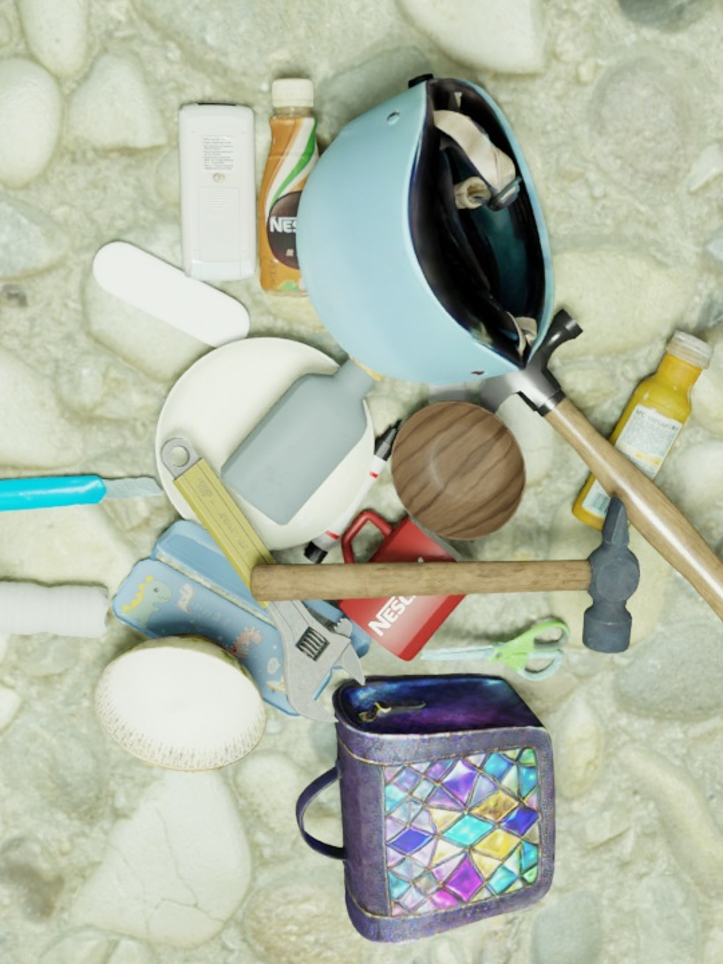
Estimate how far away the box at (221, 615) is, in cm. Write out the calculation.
Edges: (112, 610), (297, 713)
Real size parallel to the image plane ≈ 18.5 cm
Apparent size = √((297 - 112)² + (713 - 610)²) = 212 px
Focal length ≈ 1230 px
Depth = focal length · real size / apparent size = 1230 · 18.5 / 212 = 107.3 cm
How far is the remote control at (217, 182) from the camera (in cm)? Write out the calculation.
Edges: (214, 103), (219, 282)
Real size parallel to the image plane ≈ 14.3 cm
Apparent size = √((219 - 214)² + (282 - 103)²) = 179 px
Depth = focal length · real size / apparent size = 1230 · 14.3 / 179 = 98.3 cm
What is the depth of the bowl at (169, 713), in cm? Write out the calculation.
Edges: (94, 703), (264, 703)
Real size parallel to the image plane ≈ 14.5 cm
Apparent size = 264 - 94 = 170 px
Depth = focal length · real size / apparent size = 1230 · 14.5 / 170 = 104.9 cm
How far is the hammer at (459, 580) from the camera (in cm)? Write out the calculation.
Edges: (253, 595), (629, 526)
Real size parallel to the image plane ≈ 31.2 cm
Apparent size = √((629 - 253)² + (595 - 526)²) = 382 px
Depth = focal length · real size / apparent size = 1230 · 31.2 / 382 = 100.5 cm
